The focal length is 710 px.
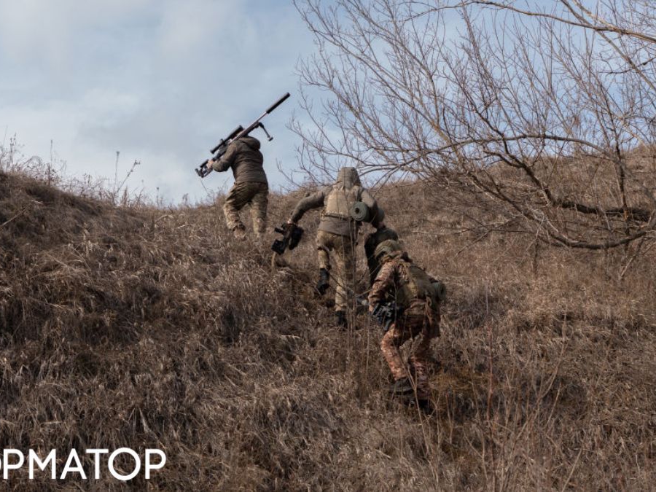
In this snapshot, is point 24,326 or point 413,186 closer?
point 24,326

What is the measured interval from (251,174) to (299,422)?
13.5ft

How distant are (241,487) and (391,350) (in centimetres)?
190

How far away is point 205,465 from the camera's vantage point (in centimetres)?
515

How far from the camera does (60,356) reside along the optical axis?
576cm

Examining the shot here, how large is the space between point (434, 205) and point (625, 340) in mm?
4949

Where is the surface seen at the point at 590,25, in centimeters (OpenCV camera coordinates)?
(292, -245, 788)

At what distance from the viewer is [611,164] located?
25.9ft

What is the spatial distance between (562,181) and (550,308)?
4.76 feet

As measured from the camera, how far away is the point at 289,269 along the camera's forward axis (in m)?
8.16

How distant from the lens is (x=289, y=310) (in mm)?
7408

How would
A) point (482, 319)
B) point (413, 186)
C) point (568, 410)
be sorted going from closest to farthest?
1. point (568, 410)
2. point (482, 319)
3. point (413, 186)

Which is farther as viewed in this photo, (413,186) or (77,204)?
(413,186)

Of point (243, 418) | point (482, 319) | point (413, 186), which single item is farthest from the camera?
point (413, 186)

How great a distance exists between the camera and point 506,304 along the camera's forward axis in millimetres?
8208

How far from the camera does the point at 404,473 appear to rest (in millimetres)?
5226

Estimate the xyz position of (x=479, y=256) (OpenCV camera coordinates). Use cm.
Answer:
(214, 15, 997)

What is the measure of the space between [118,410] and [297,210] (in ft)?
11.3

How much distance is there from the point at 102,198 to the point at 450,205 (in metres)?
4.38

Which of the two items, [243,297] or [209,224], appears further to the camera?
[209,224]

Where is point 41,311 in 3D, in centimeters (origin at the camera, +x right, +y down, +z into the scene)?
(-251, 57, 616)

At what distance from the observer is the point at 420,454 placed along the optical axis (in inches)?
223

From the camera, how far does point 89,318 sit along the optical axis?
623cm
